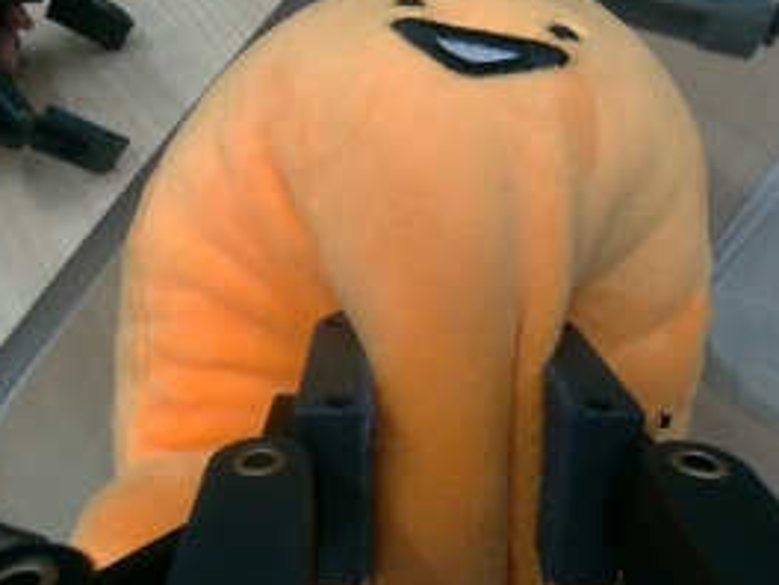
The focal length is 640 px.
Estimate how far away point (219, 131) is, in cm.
10.0
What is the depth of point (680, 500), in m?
0.064
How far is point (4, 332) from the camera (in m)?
0.276
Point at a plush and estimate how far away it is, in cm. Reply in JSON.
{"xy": [432, 178], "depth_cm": 8.6}
